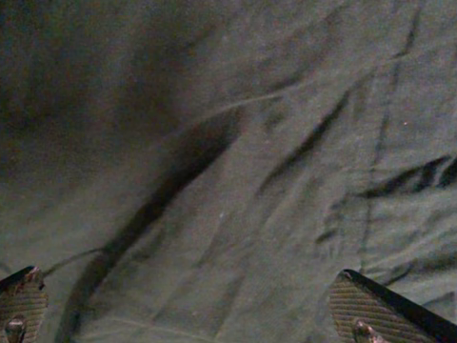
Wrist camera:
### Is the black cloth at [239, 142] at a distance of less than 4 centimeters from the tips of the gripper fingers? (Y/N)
N

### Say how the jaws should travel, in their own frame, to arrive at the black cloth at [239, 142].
right 2.4 centimeters / up 2.2 centimeters / forward 6.7 centimeters

